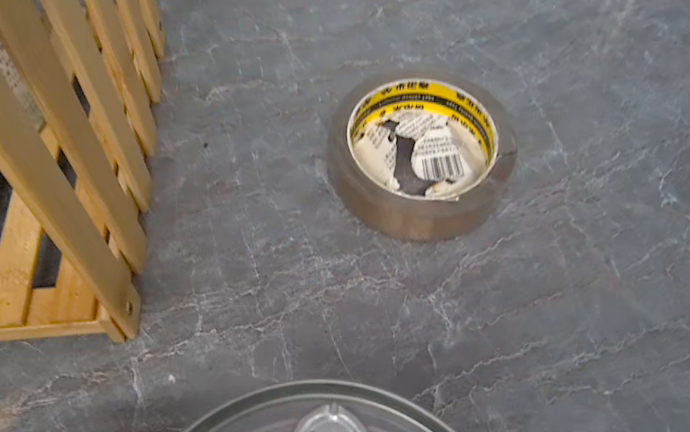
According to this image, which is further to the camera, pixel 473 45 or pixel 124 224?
pixel 473 45

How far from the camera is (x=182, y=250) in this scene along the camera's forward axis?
278 millimetres

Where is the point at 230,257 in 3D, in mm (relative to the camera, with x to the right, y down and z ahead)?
(-60, 21, 276)

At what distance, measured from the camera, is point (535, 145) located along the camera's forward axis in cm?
32.8

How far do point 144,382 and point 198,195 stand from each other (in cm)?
10.3

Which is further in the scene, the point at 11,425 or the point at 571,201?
the point at 571,201

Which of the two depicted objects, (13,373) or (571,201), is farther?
(571,201)

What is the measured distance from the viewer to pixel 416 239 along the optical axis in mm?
284

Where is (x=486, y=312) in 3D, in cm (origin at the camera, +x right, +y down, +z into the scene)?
(6.8, 4.5, 26.3)

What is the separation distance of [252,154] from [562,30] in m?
0.224

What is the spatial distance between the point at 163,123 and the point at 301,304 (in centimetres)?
14.3

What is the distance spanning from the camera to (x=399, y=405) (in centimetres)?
10.2

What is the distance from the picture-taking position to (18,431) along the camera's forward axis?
0.221 meters

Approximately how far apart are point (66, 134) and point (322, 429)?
156 millimetres

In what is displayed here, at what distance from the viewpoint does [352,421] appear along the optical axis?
0.327 ft

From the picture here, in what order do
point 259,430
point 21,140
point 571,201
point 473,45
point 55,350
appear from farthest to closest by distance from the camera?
point 473,45 → point 571,201 → point 55,350 → point 21,140 → point 259,430

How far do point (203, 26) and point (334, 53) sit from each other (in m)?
0.092

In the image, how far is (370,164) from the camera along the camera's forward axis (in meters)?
0.292

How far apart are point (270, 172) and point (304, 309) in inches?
3.31

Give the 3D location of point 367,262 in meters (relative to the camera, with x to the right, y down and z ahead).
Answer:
(0.010, 0.024, 0.278)

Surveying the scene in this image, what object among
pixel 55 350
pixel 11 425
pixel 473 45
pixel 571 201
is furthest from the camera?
pixel 473 45

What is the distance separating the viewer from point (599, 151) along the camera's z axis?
1.074ft

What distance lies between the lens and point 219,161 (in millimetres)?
313
